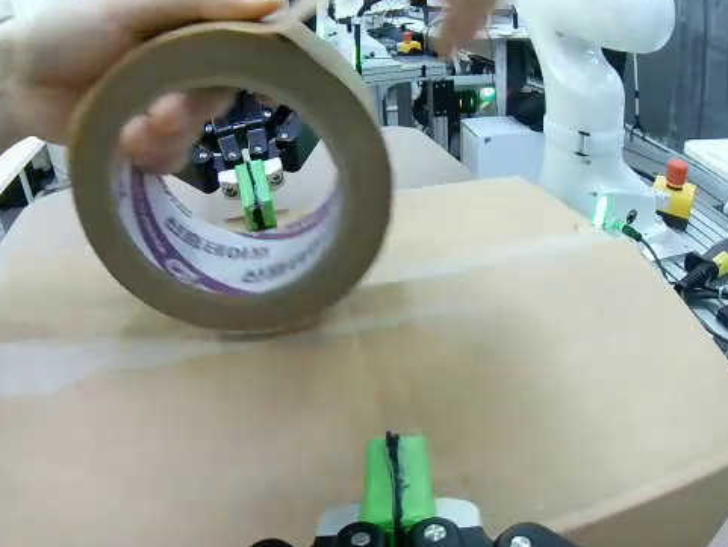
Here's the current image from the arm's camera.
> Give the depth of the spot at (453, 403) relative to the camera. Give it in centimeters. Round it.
About 18 centimeters.
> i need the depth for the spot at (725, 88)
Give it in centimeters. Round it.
Around 272 centimeters.
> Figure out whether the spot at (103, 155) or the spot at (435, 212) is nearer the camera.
The spot at (103, 155) sits closer.
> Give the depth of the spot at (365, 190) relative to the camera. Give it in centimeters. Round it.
Roughly 18 centimeters.
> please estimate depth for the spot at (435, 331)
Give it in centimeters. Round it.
Maybe 22 centimeters.
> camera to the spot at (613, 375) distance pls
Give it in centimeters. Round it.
The camera is 19 centimeters from the spot at (613, 375).
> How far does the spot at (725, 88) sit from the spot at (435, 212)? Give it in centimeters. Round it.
It's about 344 centimeters.
